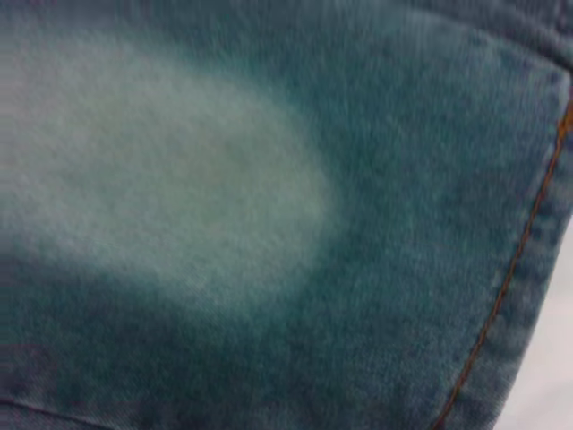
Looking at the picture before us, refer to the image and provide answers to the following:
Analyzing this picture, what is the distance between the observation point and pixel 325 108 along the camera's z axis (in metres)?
0.210

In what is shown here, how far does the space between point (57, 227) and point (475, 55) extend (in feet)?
0.550

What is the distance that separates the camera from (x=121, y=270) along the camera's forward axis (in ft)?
0.659

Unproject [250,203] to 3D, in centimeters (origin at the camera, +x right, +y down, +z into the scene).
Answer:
(-1.6, -0.5, 20.6)

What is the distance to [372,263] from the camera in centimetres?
19.9

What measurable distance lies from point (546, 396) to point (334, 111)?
127 millimetres

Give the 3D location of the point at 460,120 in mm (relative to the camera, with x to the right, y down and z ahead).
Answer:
(62, -35, 200)

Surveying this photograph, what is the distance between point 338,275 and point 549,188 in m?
0.081

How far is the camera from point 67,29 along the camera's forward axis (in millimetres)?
219

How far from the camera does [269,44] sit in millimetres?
211

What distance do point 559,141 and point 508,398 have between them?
9.2 centimetres

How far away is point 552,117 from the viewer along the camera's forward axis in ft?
0.644

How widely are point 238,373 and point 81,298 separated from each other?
63mm

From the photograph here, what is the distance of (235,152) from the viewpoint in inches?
8.31

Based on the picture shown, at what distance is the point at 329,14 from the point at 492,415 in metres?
0.154

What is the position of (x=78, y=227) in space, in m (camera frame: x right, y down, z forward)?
(-0.081, 0.004, 0.205)

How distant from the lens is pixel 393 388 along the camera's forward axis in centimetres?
18.9

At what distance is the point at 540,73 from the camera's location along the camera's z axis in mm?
198
